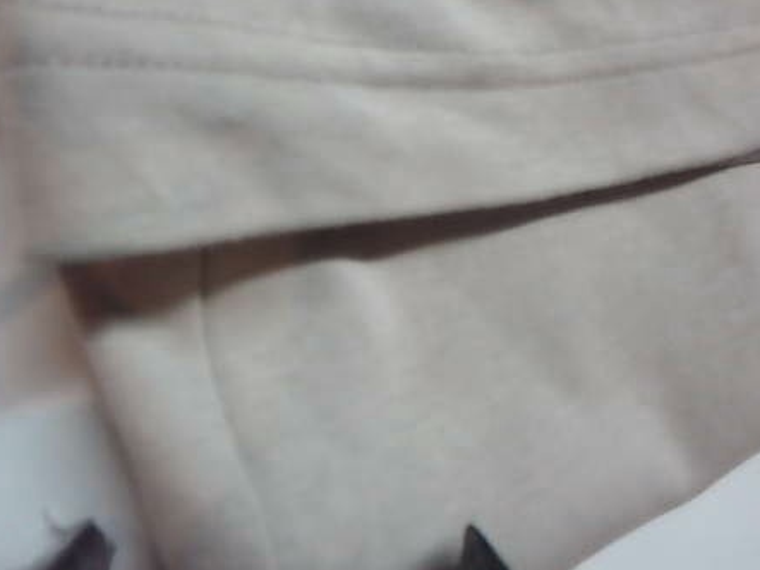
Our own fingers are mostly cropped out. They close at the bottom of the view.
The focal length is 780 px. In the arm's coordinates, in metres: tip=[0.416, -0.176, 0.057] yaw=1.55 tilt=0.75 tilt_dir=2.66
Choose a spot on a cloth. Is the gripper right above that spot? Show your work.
Cloth: at (446, 162)
Going straight down, the gripper lands at: (252, 538)
Gap right in the picture ≈ 0.030 m
Gap up in the picture ≈ 0.055 m
Picture right, in the arm's axes = (cos(yaw), sin(yaw)) = (cos(1.55), sin(1.55)) = (0.021, 1.000)
Picture up, in the arm's axes = (-sin(yaw), cos(yaw)) = (-1.000, 0.021)
Move = gap right · picture right + gap up · picture up = 0.030 · (0.021, 1.000) + 0.055 · (-1.000, 0.021) = (-0.054, 0.031) m
Target = tip + move = (0.416, -0.176) + (-0.054, 0.031) = (0.362, -0.145) m
Length of the move = √((-0.054)² + 0.031²) = 0.062 m
Lined up (within 0.02 m)? 0.062 ≥ 0.02, so no
